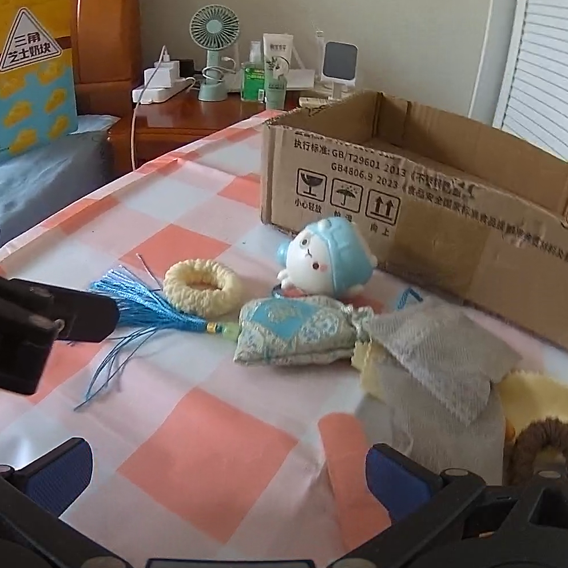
Prompt: Is the cardboard box at (459, 207) to the right of the wooden nightstand at (182, 120) or to the left of it, in the image?
A. left B. right
Response: B

Prompt: Which way does the wooden nightstand at (182, 120) have to go in the picture to reach the cardboard box at (459, 207)? Up or down?
A. up B. down
Response: B

Prompt: to bring the yellow cloth at (532, 396) to the wooden nightstand at (182, 120), closer to camera or farther from camera?
A. farther B. closer
Response: A

Prompt: With the yellow cloth at (532, 396) as the goal, is the required motion of the blue patterned pouch at (316, 329) to the left or to the right in the image?
A. right B. left
Response: A

Prompt: to bring the wooden nightstand at (182, 120) to the cardboard box at (459, 207), closer to camera or farther from camera?
A. closer B. farther
Response: A

